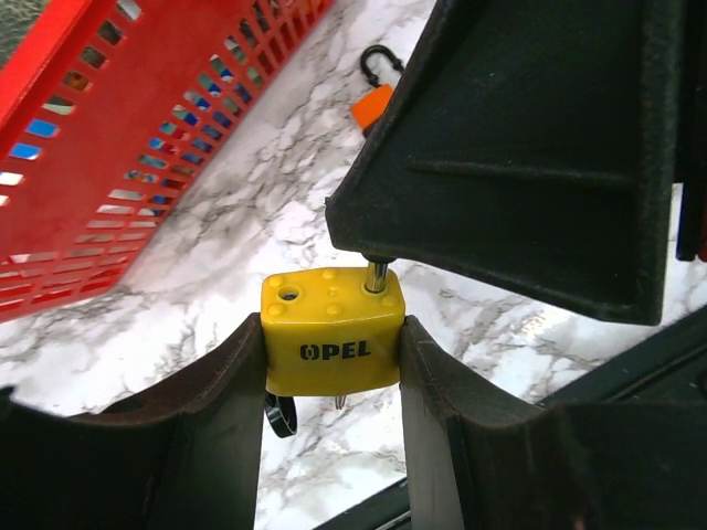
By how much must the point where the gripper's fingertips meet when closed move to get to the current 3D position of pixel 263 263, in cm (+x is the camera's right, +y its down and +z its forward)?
(-8.3, -2.5, 26.6)

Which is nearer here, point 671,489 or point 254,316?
point 671,489

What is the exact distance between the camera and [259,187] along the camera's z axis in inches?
16.35

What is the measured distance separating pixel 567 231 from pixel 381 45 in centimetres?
37.3

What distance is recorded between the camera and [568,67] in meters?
0.07

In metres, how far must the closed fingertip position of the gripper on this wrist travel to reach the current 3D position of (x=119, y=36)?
0.21

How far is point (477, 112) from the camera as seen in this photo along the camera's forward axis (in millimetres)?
79

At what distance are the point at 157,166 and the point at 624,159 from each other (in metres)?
0.35

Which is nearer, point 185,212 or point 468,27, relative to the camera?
point 468,27

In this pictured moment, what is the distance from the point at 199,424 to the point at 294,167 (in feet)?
1.19

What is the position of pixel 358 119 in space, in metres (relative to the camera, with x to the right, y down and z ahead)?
(0.002, -0.134, 0.385)

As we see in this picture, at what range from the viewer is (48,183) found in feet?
0.84

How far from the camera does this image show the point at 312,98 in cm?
40.7

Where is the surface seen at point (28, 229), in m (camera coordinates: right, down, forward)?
(-0.206, -0.026, 0.268)

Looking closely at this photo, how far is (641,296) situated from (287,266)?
364 mm

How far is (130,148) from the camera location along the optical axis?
30.0cm

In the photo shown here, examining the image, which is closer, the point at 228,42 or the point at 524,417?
the point at 524,417

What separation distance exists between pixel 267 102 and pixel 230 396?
0.38 m

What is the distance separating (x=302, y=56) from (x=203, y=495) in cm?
41.4

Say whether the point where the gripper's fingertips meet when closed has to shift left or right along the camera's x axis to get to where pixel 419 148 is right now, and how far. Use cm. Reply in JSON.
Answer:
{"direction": "right", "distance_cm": 2.0}

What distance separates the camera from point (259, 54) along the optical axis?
1.152 ft

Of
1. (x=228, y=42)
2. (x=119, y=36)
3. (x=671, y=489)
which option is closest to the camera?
(x=671, y=489)

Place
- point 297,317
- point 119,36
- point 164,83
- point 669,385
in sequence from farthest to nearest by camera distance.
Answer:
point 669,385
point 164,83
point 119,36
point 297,317

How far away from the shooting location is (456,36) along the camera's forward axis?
2.85 inches

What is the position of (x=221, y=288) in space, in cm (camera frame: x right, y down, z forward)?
(-13.2, 1.8, 42.2)

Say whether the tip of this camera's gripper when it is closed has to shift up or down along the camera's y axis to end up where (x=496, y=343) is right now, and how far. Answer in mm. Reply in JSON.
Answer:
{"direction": "down", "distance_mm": 47}

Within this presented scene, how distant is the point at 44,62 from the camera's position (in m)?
0.19
